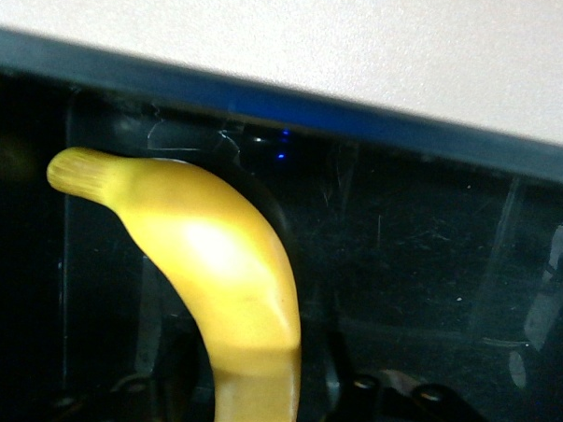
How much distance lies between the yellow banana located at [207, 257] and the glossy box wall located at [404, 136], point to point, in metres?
0.086 metres

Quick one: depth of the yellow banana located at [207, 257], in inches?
4.4 inches

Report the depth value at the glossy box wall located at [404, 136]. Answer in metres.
0.138 metres

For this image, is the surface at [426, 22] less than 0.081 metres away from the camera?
no

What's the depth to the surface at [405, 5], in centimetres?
12.5 centimetres

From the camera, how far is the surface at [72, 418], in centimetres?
10.1 centimetres

